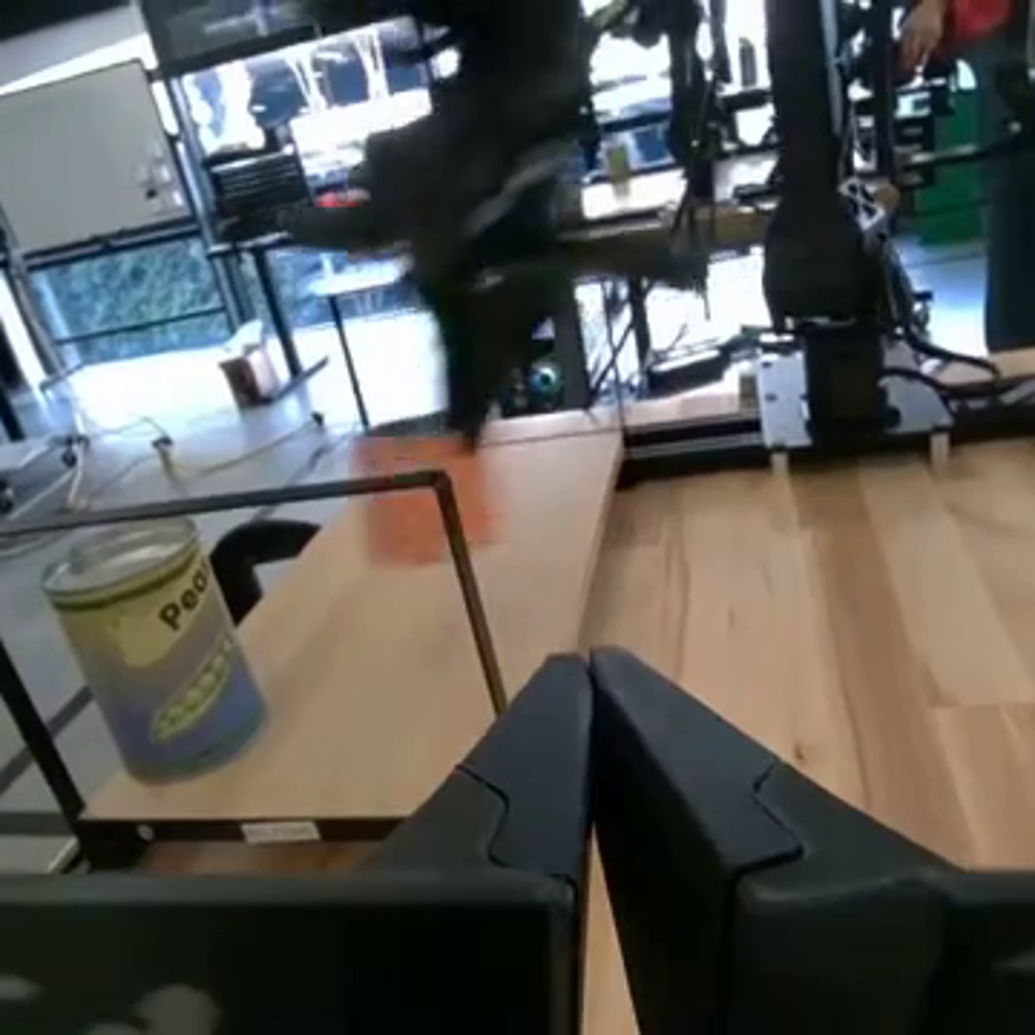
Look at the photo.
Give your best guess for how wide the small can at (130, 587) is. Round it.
0.06 m
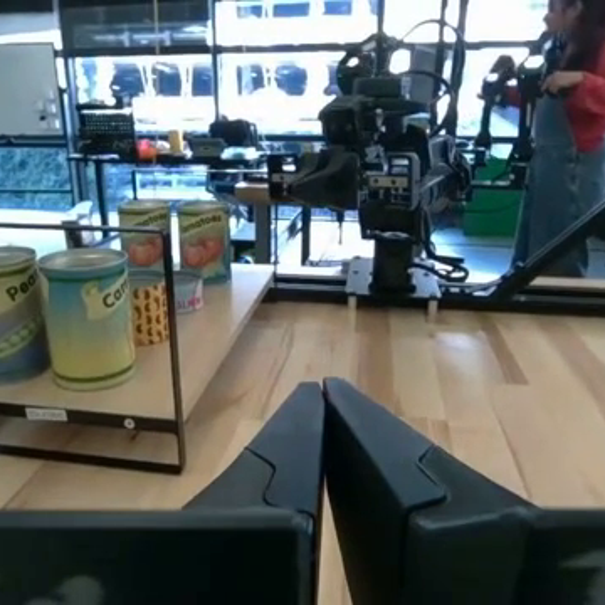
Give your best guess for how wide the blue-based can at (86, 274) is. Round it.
0.06 m
